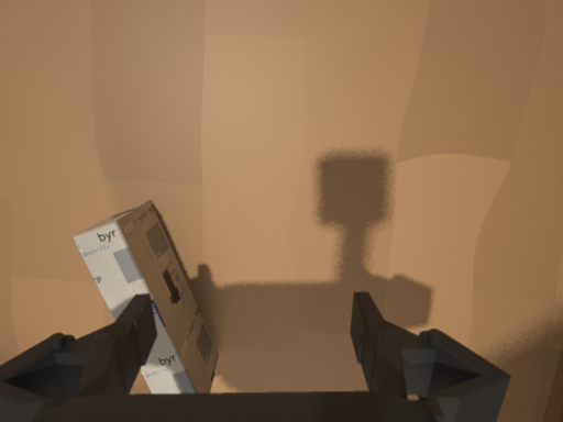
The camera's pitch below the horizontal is 77°.
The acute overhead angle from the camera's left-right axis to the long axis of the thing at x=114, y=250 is 71°.
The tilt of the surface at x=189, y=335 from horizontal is 90°.
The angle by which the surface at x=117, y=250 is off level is 0°.
